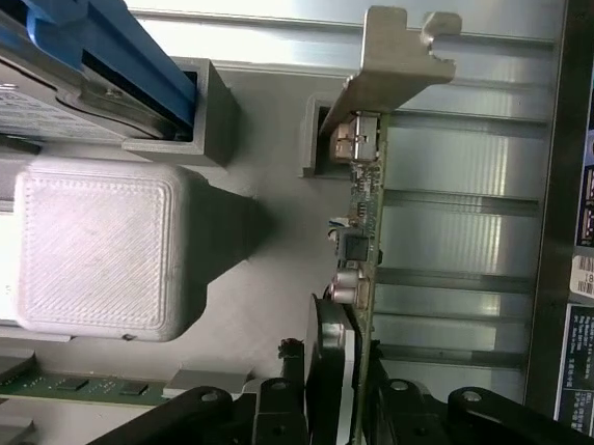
### Let me know the depth of the spot at (x=4, y=246). Answer in cm.
about 19.2 cm

### Looking at this photo, what's the depth of the spot at (x=537, y=363), in cm?
about 18.9 cm

### If I'm looking through this camera, how far away is the spot at (x=257, y=207), in cm?
about 20.2 cm

### Let me know the depth of the spot at (x=302, y=2). Answer in cm.
about 20.4 cm

